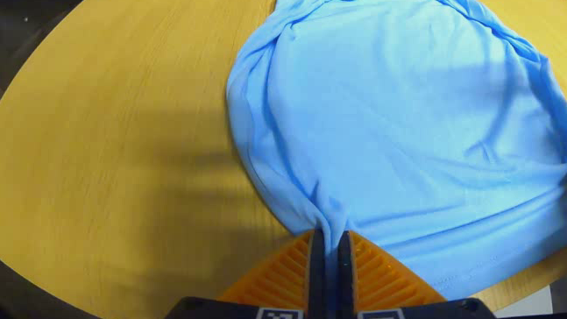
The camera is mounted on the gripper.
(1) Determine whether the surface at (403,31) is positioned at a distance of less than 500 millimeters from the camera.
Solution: yes
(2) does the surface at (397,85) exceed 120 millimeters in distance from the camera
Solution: yes
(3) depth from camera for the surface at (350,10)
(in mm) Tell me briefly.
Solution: About 256 millimeters from the camera.
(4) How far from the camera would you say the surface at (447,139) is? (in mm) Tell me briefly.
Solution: The surface at (447,139) sits about 168 millimeters away.
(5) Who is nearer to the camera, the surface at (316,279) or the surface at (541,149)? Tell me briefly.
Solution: It's the surface at (316,279).
